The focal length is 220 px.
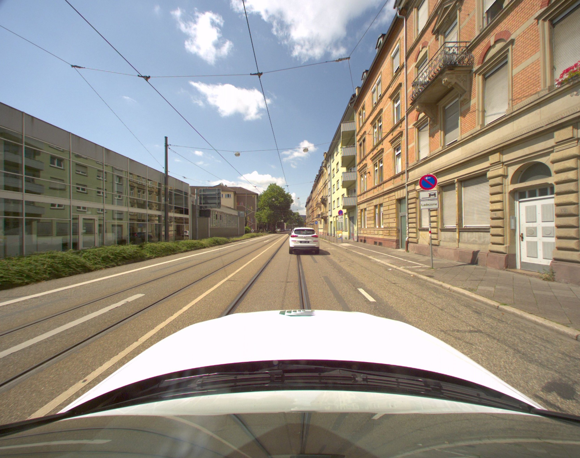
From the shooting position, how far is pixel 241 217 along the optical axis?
175 feet

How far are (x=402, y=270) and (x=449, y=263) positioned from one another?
92.5 inches

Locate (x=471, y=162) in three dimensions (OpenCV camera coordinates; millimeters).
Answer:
(6900, -2508, 8461)

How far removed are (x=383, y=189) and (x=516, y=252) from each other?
408 inches

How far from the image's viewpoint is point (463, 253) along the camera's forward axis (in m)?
8.74

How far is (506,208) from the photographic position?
7128 mm

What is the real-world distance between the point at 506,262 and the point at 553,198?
7.57ft

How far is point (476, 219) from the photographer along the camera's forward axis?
853 cm

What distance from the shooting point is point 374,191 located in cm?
1875

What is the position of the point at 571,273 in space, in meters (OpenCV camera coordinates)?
(6.85, 1.12, 5.35)

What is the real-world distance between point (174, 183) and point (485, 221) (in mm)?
26029

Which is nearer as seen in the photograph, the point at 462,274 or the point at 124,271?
the point at 462,274

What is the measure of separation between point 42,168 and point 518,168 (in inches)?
1126

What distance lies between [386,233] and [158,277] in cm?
1474

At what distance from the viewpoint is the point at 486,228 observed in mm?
7886

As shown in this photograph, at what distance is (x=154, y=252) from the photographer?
1236cm

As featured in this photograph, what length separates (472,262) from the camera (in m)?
8.28

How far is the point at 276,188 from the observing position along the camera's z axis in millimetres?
74007

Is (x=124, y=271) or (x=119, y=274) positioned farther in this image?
(x=124, y=271)

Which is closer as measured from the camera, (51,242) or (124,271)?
(124,271)

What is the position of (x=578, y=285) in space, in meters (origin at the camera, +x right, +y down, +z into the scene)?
(6.66, 1.33, 5.08)

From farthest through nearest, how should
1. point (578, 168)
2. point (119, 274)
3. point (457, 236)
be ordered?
point (457, 236) > point (119, 274) > point (578, 168)

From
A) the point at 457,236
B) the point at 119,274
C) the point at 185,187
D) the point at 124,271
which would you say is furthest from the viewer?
the point at 185,187
